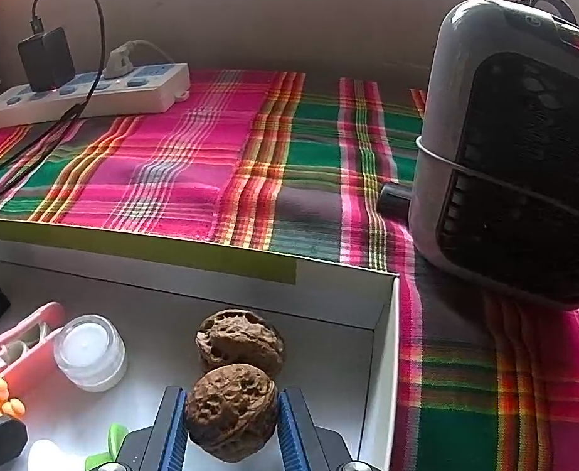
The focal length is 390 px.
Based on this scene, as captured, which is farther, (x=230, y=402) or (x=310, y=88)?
(x=310, y=88)

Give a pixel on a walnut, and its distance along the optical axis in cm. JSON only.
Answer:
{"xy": [229, 419], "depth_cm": 9.6}

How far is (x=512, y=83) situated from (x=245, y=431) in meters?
0.15

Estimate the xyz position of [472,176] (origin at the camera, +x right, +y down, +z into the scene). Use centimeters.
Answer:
(7.4, -2.6, 14.4)

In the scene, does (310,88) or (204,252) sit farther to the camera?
(310,88)

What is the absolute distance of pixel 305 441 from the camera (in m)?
0.09

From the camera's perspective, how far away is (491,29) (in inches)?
4.47

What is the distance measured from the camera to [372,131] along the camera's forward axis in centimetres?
30.3

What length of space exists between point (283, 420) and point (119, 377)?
0.238 ft

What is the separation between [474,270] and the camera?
0.17m

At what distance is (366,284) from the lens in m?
0.14

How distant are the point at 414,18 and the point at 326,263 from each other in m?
0.39

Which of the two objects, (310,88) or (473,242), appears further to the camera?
(310,88)

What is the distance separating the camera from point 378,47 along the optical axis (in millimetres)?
413

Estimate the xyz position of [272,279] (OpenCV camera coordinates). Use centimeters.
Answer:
(-0.7, 1.7, 14.9)

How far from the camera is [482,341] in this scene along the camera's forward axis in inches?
6.20

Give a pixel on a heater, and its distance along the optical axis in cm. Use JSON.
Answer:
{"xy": [539, 163], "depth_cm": 12.8}

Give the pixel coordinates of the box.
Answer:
(386, 320)

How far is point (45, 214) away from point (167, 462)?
0.668ft

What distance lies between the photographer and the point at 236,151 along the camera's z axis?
269mm
